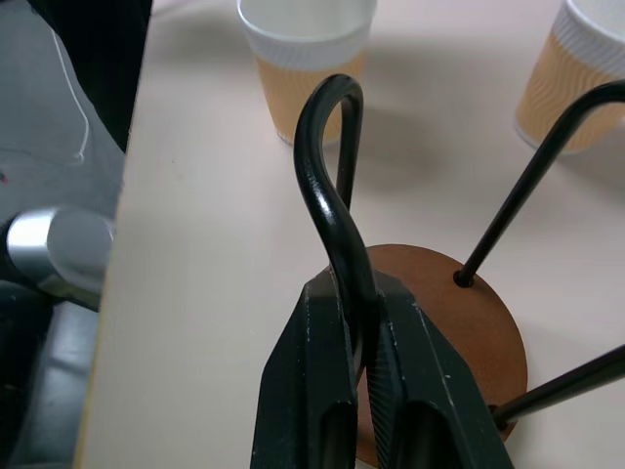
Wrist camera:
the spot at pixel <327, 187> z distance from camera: 7 centimetres
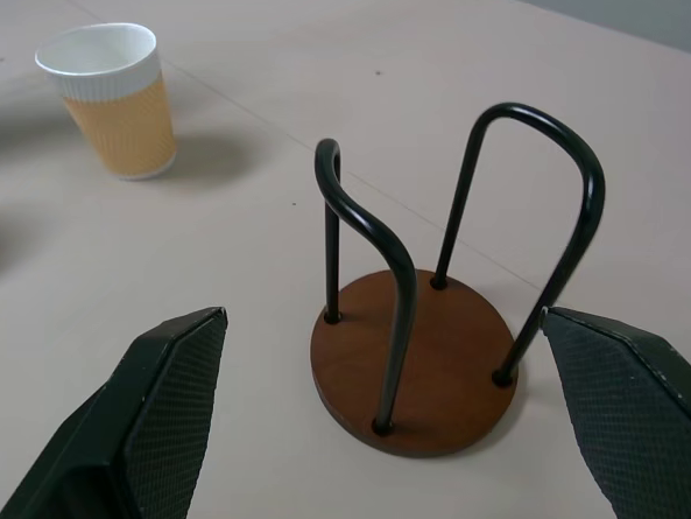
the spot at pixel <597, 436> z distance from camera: 8 centimetres
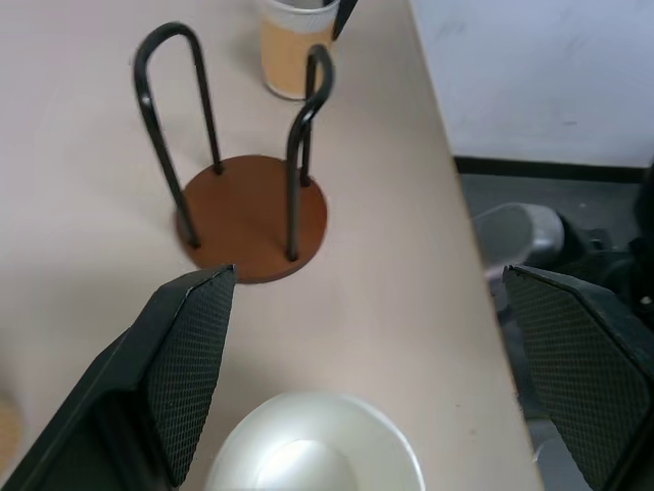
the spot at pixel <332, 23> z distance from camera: 30 centimetres
